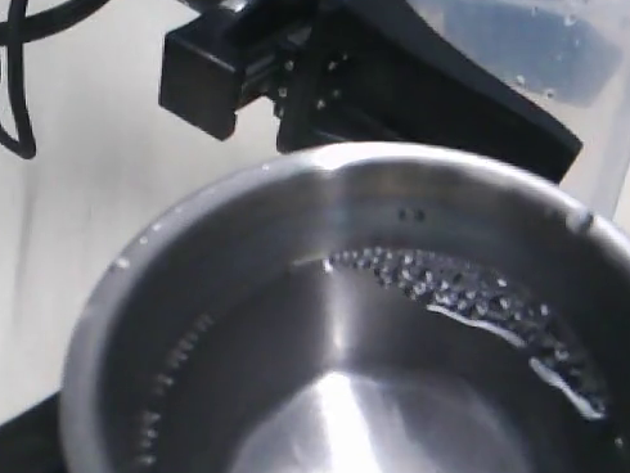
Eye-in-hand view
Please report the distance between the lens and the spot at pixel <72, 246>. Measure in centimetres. It's about 28.3 cm away.
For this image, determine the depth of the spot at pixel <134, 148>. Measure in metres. Roughly 0.343 m from the viewpoint.
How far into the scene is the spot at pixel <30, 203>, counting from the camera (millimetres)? 304 mm.
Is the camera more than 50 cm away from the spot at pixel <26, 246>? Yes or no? No
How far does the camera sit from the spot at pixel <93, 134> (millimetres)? About 352 mm.
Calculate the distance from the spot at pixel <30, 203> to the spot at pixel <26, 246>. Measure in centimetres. I get 3.0 cm.
